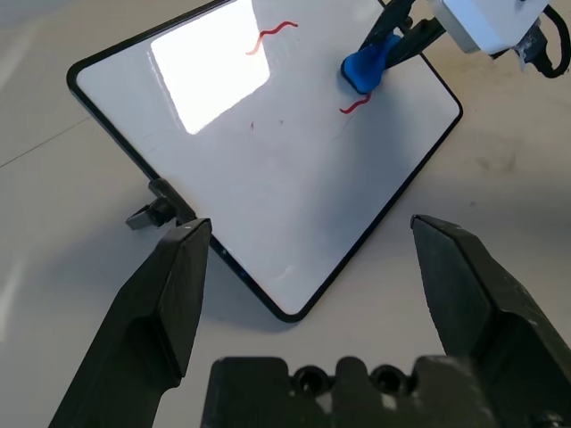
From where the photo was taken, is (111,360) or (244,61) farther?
(244,61)

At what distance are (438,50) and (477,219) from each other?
295 mm

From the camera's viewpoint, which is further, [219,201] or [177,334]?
[219,201]

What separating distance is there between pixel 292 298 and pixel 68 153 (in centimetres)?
26.8

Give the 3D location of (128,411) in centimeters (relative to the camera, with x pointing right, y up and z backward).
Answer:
(-3.3, -4.2, -7.4)

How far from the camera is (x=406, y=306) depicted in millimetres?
227

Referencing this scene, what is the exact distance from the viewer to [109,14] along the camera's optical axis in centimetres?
46.0

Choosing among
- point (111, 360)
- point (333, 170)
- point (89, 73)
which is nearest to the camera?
point (111, 360)

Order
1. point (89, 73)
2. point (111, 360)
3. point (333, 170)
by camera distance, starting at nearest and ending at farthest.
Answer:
point (111, 360) → point (89, 73) → point (333, 170)

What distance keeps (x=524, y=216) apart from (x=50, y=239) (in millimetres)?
363

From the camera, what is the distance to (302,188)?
247 millimetres

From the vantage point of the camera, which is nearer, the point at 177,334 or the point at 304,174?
the point at 177,334

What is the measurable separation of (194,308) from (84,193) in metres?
0.247

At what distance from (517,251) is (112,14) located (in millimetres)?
534

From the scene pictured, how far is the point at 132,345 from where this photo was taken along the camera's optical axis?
77 mm

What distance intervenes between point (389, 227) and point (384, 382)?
220 millimetres

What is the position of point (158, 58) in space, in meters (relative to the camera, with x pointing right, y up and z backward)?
(-0.082, 0.101, -0.224)

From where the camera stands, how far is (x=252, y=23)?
0.265 metres

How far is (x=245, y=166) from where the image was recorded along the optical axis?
0.231 meters

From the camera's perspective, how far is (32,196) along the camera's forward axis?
11.79 inches

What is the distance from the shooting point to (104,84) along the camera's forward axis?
0.204 meters

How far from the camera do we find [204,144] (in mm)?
222

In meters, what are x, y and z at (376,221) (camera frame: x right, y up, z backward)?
(0.068, -0.004, -0.268)
